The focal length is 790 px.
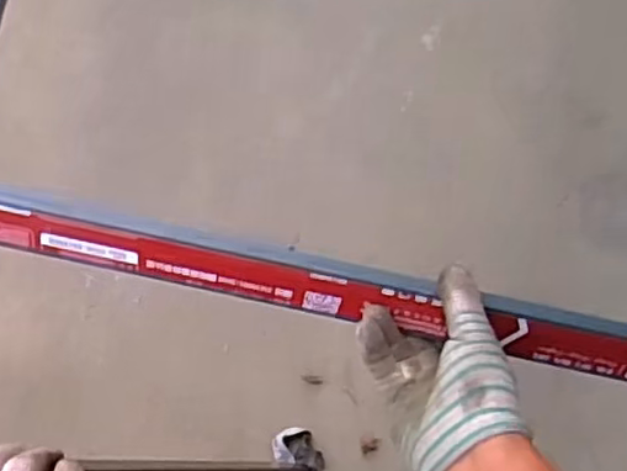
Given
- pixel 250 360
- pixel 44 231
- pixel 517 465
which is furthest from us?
pixel 250 360

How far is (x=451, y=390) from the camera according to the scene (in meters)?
0.469

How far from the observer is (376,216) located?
4.728 feet

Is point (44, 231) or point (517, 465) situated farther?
point (44, 231)

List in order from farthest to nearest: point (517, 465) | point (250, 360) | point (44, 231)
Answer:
point (250, 360) → point (44, 231) → point (517, 465)

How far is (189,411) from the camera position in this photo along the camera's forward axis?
4.375ft

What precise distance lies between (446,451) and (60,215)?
0.976 feet

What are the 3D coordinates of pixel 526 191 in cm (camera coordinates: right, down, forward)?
(37.3, -7.5, 142.2)

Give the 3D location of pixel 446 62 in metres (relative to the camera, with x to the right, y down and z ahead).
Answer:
(0.229, -0.298, 1.412)

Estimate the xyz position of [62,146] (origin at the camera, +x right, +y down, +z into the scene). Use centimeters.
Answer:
(-43.7, -15.5, 136.6)

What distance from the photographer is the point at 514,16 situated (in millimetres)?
1380

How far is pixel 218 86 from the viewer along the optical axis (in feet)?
4.589

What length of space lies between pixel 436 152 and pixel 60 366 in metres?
0.752

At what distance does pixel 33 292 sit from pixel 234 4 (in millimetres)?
603

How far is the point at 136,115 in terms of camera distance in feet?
4.574

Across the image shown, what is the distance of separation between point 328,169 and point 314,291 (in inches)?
35.20

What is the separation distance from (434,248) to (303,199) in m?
0.254

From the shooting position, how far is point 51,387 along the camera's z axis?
50.17 inches

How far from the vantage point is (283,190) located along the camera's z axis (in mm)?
1414

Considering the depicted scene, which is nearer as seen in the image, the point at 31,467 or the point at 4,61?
the point at 31,467

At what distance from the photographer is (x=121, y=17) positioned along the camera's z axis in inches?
55.12

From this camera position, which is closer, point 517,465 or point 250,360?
point 517,465

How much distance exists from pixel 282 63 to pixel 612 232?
24.77 inches
